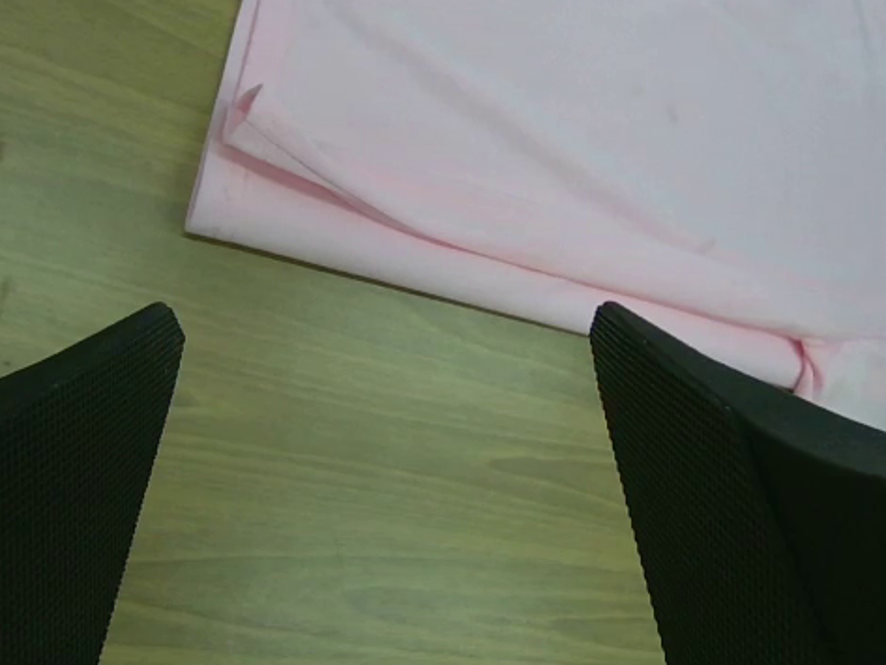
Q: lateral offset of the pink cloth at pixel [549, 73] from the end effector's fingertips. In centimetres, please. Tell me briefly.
8.6 cm to the right, roughly.
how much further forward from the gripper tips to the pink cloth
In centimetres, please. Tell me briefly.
About 25.1 cm along the axis.
